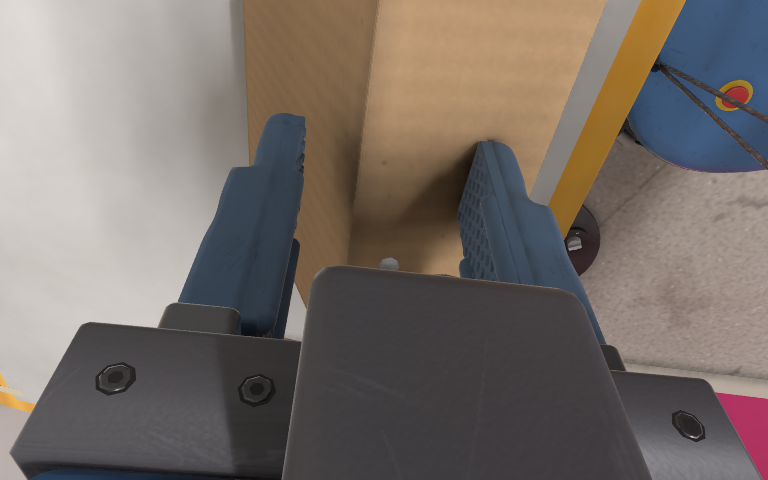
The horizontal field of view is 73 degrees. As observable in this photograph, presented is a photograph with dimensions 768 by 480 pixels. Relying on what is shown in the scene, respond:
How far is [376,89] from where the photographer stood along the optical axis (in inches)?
5.29

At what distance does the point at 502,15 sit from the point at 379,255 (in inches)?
3.27

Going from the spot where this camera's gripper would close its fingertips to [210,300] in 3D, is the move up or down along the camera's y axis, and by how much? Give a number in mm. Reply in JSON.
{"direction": "down", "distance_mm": 32}

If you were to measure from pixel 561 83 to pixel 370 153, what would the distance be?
56mm

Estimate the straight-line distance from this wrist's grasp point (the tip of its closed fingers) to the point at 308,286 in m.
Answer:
0.087

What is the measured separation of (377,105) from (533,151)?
0.052 m

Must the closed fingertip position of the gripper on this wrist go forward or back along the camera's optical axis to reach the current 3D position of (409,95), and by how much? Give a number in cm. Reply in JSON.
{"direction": "back", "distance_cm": 2.0}

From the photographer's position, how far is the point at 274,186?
118 millimetres

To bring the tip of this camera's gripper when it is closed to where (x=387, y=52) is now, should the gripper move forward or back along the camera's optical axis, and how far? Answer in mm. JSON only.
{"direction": "back", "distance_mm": 28}

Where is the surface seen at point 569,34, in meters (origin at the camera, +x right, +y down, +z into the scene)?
(0.048, -0.053, 0.134)

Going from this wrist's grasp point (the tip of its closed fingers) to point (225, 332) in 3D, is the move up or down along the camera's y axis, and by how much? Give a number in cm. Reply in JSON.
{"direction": "down", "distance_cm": 3.7}

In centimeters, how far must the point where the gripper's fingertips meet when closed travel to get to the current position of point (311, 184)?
4.6

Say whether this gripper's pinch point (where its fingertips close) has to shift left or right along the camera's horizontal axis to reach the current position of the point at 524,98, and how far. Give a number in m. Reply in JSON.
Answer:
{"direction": "right", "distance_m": 0.039}

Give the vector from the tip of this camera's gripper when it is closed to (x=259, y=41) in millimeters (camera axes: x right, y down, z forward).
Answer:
(-55, -65, 68)

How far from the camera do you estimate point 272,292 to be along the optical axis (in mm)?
95

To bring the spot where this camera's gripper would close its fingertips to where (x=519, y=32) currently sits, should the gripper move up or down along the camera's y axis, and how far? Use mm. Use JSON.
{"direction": "up", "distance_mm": 31}

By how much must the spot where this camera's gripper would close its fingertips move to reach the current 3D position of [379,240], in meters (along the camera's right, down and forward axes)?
(-0.002, 0.022, 0.013)

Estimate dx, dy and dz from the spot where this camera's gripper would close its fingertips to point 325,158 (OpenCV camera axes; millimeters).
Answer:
(-20, -6, 17)

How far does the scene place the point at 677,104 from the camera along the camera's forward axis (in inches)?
30.62

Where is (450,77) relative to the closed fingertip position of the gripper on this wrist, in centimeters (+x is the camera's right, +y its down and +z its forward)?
(1.7, -2.1, -2.1)
